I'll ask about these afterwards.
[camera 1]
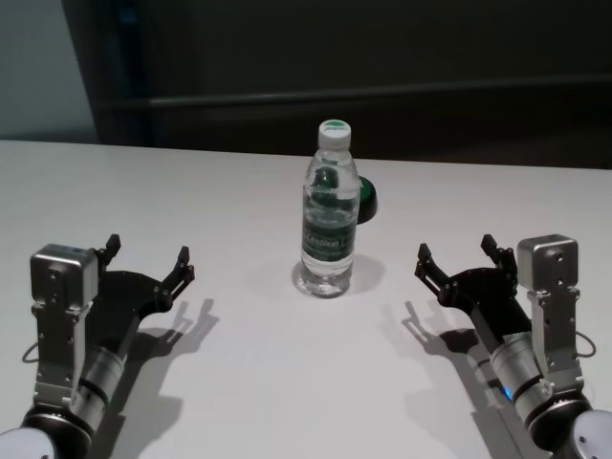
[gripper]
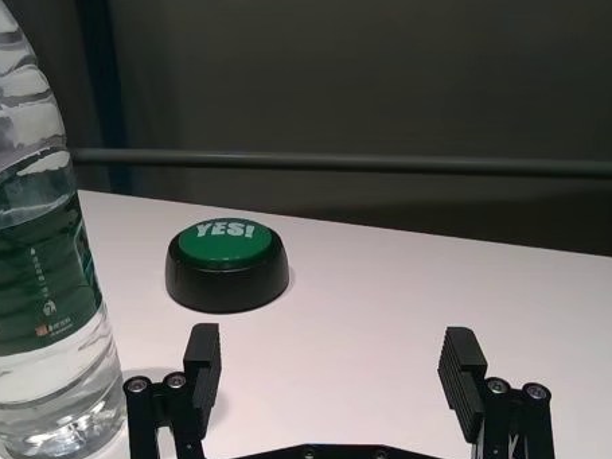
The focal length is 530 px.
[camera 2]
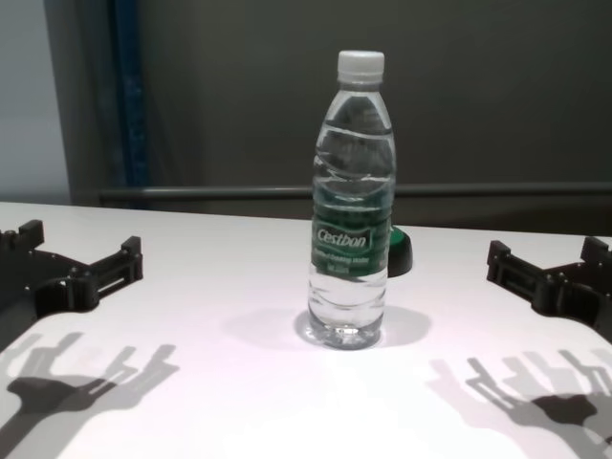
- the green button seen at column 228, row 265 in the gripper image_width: 3.3 inches
